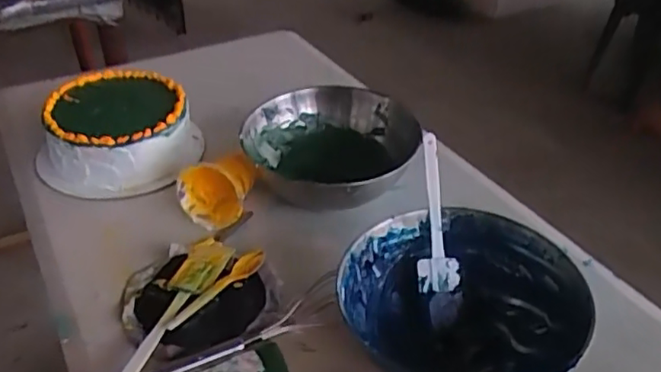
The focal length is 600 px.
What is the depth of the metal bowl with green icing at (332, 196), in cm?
86.5
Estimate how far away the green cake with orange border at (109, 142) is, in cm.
90.8
